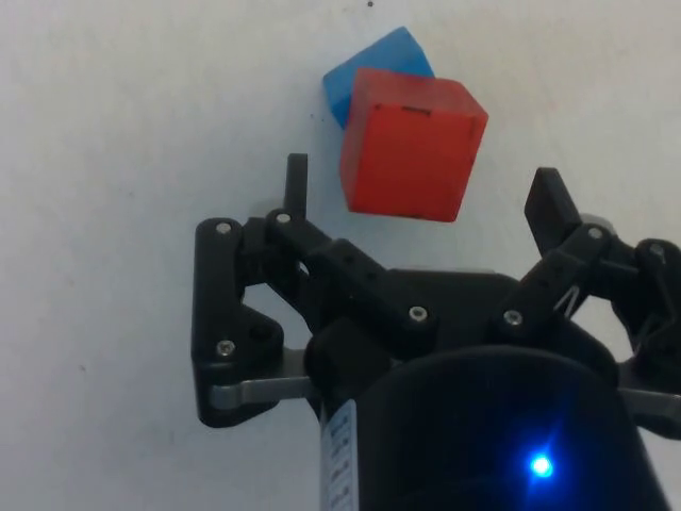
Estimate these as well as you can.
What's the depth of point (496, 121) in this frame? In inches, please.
14 inches
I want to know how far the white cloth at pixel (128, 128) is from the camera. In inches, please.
14 inches
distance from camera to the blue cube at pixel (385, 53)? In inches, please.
12 inches
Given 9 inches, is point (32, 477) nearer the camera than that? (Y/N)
N
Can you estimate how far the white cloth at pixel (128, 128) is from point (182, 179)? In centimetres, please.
4 centimetres
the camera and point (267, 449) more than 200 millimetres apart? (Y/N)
Y
